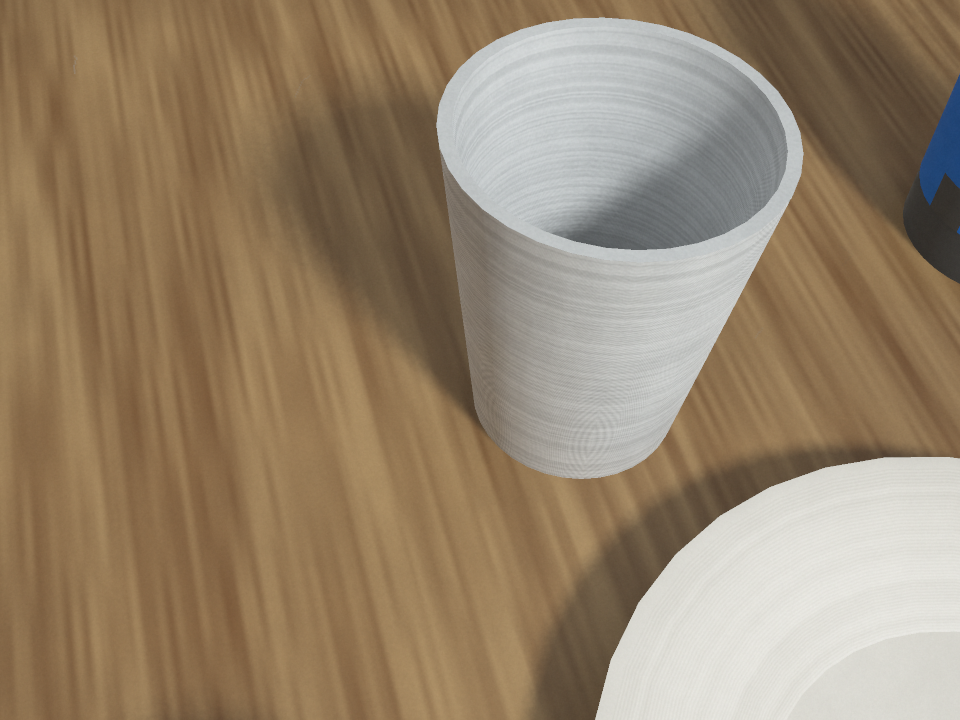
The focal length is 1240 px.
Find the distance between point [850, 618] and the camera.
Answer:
Roughly 0.265 m from the viewpoint.
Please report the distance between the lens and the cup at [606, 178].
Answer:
Roughly 0.289 m.
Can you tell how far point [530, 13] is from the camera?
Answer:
0.407 m or so.
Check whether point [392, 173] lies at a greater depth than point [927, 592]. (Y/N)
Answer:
Y
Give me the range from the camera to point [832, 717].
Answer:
Estimated at 0.254 m.
